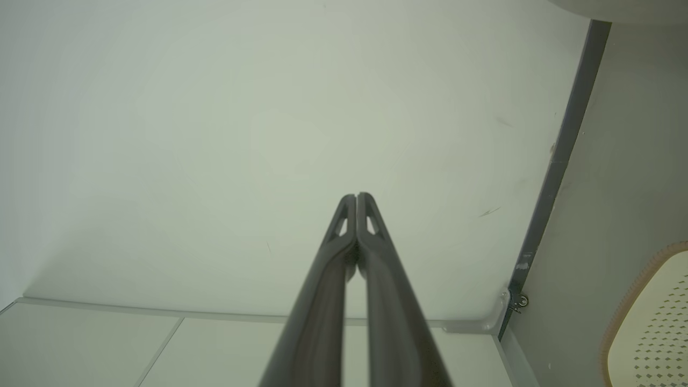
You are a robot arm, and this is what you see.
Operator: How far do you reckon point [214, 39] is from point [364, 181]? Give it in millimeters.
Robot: That's roughly 509 millimeters.
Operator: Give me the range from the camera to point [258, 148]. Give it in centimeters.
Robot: Depth: 73.0 centimeters.
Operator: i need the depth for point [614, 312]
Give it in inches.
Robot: It's roughly 21.8 inches from the lens.
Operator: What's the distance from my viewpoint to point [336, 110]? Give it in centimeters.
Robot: That's 67.5 centimeters.
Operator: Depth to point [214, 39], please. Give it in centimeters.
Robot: Somewhere near 60.7 centimeters.
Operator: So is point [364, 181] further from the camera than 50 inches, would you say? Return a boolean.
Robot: False
